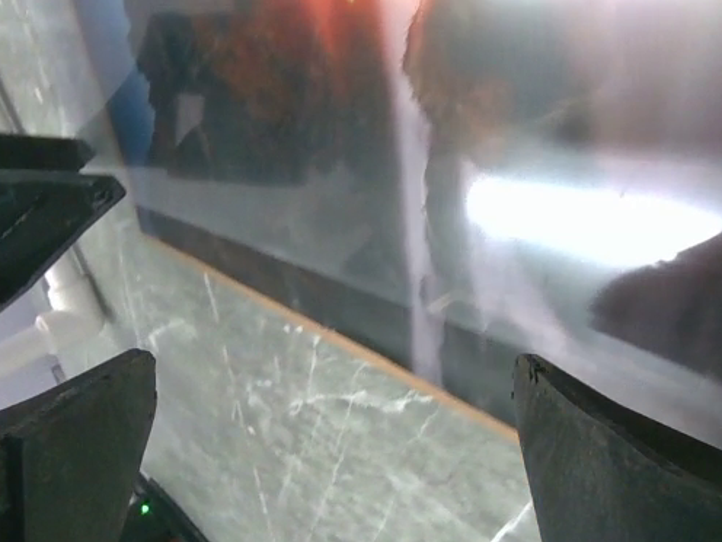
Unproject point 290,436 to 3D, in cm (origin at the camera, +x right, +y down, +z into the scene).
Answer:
(-3.9, 9.0, 34.3)

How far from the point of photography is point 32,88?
41.2 centimetres

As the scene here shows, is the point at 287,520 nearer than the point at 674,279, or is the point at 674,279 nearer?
the point at 674,279

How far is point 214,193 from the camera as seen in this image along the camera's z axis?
0.27 m

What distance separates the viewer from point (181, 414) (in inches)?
19.34

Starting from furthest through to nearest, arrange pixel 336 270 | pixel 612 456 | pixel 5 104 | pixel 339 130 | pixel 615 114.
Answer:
pixel 5 104, pixel 336 270, pixel 339 130, pixel 615 114, pixel 612 456

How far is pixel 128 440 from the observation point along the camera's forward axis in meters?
0.13

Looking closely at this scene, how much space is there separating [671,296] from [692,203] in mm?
22

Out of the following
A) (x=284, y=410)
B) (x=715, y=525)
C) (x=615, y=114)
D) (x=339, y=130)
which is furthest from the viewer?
(x=284, y=410)

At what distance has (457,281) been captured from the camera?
0.603 ft

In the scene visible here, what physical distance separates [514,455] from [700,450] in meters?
0.12

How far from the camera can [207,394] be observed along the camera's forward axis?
0.42 meters

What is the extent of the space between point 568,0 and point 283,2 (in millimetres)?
93

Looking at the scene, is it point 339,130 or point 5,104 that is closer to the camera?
point 339,130

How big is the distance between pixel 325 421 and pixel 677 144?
0.22 metres

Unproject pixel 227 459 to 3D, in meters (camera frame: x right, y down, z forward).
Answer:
(-0.096, 0.135, 0.449)

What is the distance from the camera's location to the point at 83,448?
0.354 feet

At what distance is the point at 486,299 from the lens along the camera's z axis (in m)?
0.18

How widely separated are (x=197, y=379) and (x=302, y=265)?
0.21 metres

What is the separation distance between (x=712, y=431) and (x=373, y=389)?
136 millimetres

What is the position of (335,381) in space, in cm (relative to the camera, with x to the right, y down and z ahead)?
(-1.1, 4.8, 27.7)

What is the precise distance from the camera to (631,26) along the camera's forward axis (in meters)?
0.12

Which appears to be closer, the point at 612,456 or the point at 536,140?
the point at 612,456
